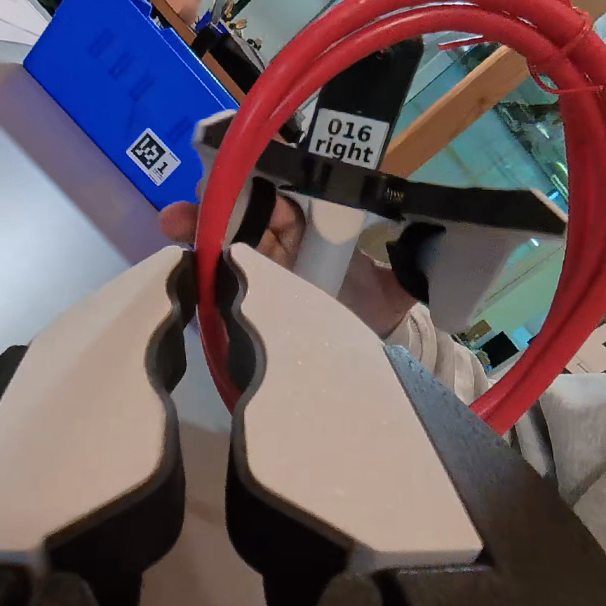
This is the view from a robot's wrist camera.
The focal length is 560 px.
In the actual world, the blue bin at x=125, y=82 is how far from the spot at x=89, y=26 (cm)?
My estimate is 5.0 centimetres.
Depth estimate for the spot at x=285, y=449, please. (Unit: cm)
Around 7.7 centimetres.
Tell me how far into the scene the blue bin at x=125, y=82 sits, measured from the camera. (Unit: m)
Close to 0.440 metres.
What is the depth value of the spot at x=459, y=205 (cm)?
Around 24.0 centimetres.
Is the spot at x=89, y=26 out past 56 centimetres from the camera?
no
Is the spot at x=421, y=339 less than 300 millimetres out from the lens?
no
